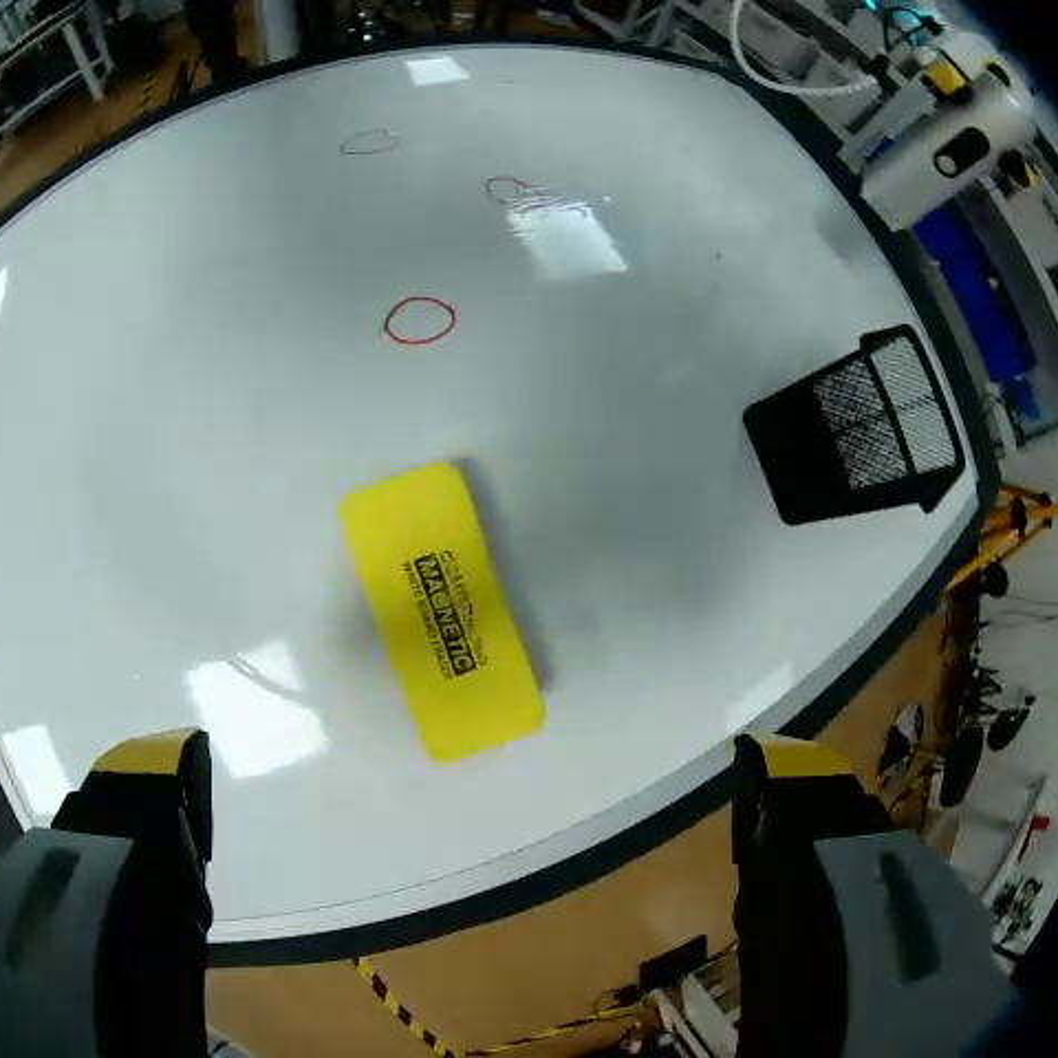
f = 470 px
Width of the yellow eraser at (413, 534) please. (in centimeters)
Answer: ~4.7 centimeters
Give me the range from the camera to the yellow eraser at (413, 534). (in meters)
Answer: ~0.171 meters
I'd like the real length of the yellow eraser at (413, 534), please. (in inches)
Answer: ~4.3 inches
